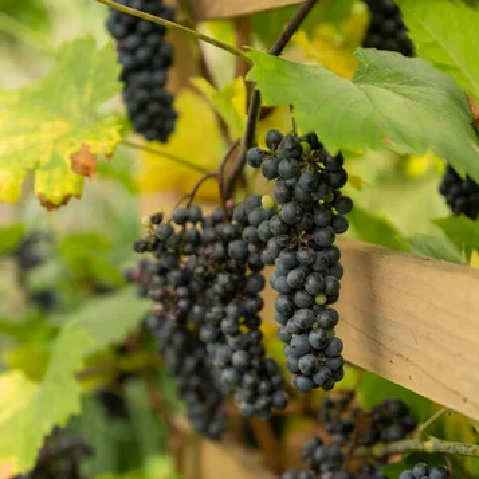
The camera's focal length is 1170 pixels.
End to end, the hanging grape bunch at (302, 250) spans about 5.9 in.
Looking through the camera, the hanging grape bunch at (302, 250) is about 27.3 in away.
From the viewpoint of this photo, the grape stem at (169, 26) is 29.1 in away.
